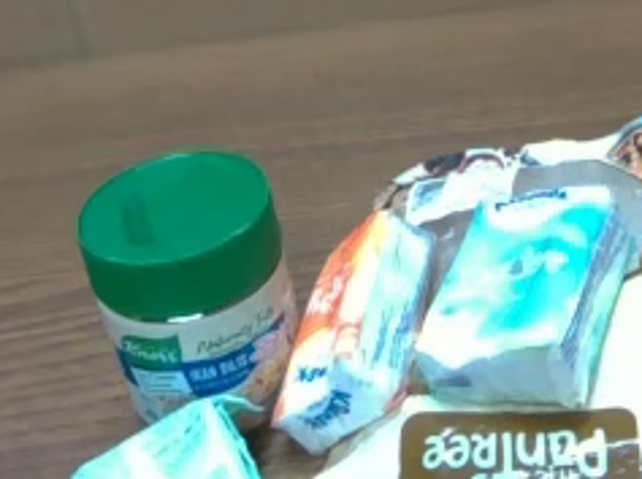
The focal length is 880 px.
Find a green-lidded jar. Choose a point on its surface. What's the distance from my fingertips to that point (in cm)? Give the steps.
Where the fingertips would meet: at (364, 440), depth ≈ 9.5 cm
Green-lidded jar: at (177, 220), depth ≈ 28.6 cm
Forward = object depth - fingertip depth = 28.6 - 9.5 = 19.1 cm
Right of the fingertips ≈ -6.1 cm
Down from the fingertips ≈ -0.1 cm
Distance = √(forward² + right² + down²) = √(19.1² + (-6.1)² + (-0.1)²) = 20.1 cm
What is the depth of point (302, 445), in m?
0.293
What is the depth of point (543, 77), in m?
0.524
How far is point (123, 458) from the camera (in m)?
0.277
